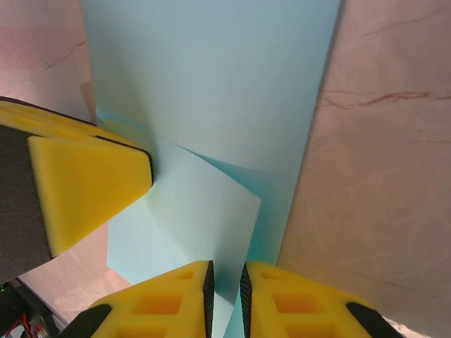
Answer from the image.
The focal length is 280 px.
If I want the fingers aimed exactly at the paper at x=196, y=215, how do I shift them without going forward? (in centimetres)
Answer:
left: 1.1, up: 1.2
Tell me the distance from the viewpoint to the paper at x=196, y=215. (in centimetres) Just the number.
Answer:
10.3
